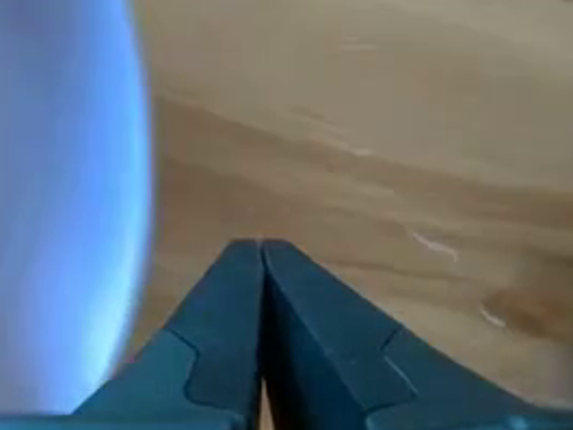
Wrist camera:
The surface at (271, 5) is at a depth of 6.6 in.
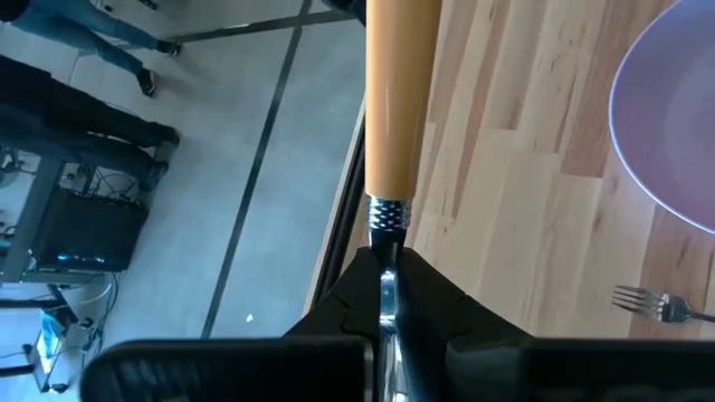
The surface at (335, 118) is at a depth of 64.3 in.
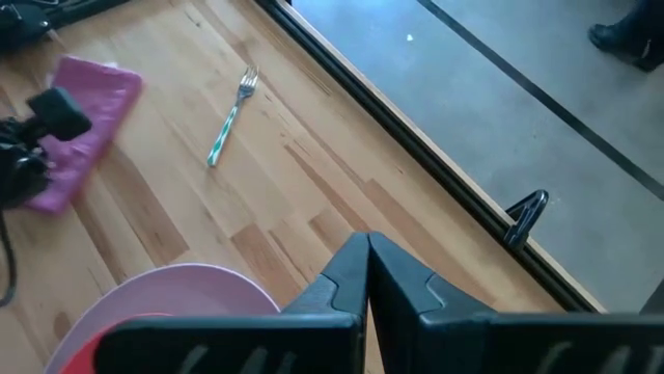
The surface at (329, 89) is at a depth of 21.7 in.
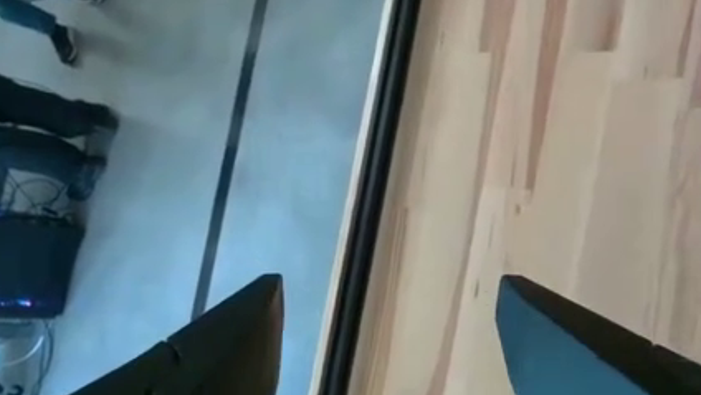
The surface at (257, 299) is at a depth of 3.6 in.
